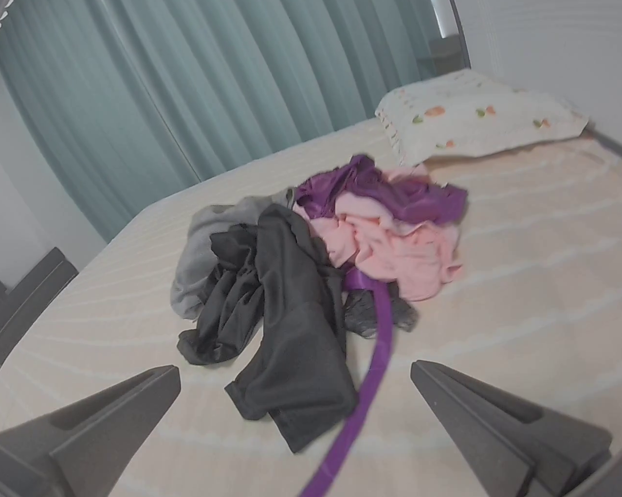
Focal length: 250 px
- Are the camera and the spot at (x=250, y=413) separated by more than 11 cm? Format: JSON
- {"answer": true}
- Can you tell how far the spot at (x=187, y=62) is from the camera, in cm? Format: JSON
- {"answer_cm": 115.9}
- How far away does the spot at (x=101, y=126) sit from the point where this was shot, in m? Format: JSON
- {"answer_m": 1.438}
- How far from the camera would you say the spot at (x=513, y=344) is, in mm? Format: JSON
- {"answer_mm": 197}
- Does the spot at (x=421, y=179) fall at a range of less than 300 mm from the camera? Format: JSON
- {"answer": false}
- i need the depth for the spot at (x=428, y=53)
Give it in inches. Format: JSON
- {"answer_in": 42.4}
